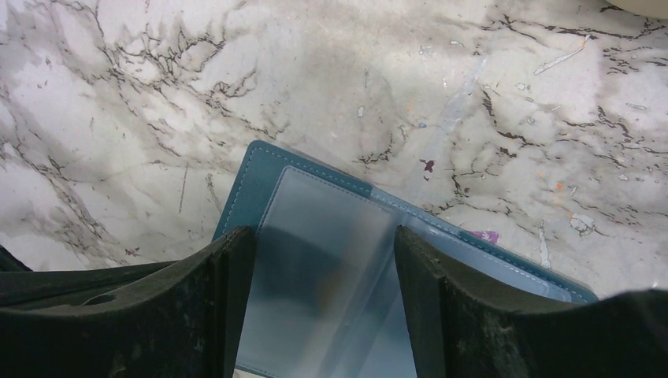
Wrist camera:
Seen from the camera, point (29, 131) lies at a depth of 24.5 centimetres.
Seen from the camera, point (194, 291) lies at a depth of 8.6 centimetres.
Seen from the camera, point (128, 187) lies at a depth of 21.7 centimetres.
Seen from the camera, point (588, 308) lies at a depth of 3.9 centimetres.
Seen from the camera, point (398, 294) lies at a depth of 16.0 centimetres.
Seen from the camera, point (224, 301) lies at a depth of 10.7 centimetres.
